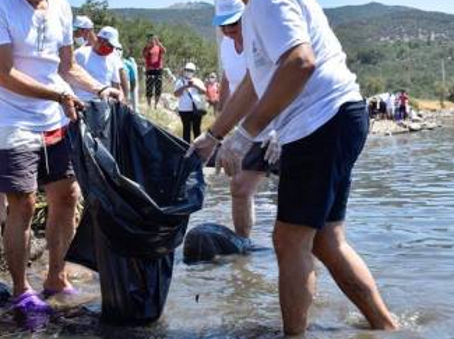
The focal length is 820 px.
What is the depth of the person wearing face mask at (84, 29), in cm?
892.2
